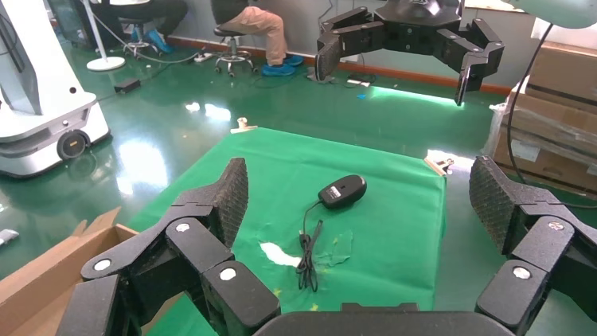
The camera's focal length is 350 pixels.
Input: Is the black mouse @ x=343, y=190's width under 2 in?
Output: No.
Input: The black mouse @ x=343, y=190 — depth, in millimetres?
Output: 737 mm.
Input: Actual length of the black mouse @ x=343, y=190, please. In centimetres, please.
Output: 11.0 cm.
